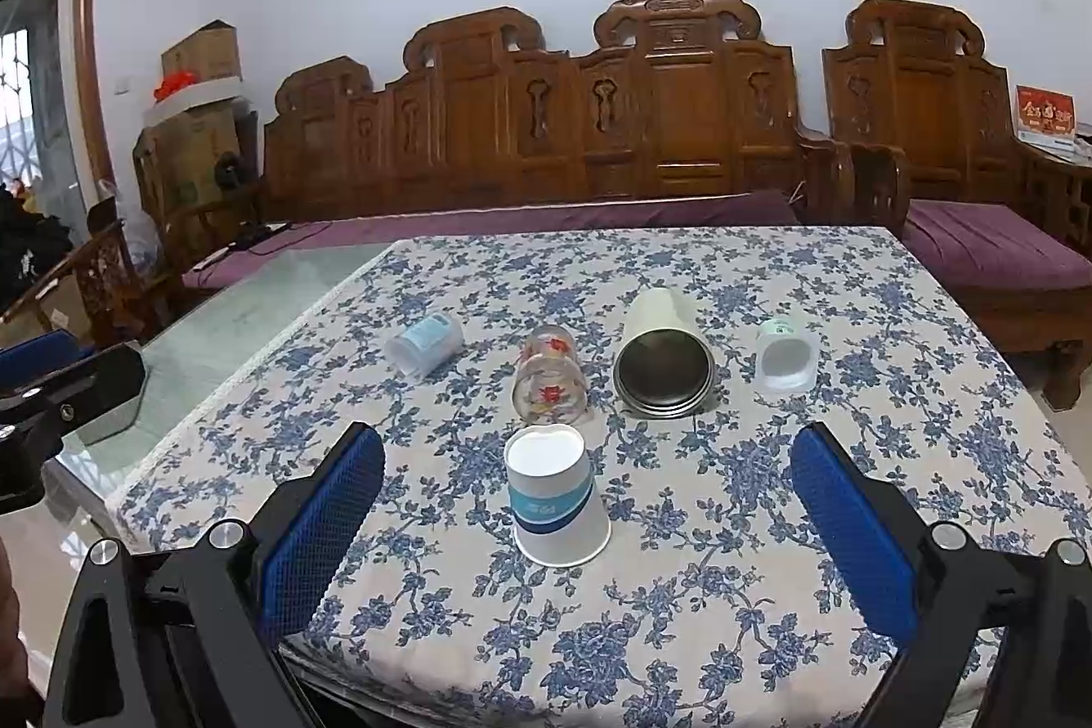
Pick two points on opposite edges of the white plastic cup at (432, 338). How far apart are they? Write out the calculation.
Physical size: about 8.9 cm
Opposite edges: (396, 366), (458, 320)
Size in pixels = sqrt((458 - 396)^2 + (366 - 320)^2) = 77 px
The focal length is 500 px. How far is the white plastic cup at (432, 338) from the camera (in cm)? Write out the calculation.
Depth = focal length * physical size / size in pixels = 500 * 8.9 / 77 = 57.8 cm
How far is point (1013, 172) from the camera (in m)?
1.173
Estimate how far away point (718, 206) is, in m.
1.349
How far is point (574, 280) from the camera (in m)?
0.749
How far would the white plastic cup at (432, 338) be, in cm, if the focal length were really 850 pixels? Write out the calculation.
Depth = focal length * physical size / size in pixels = 850 * 8.9 / 77 = 98.2 cm
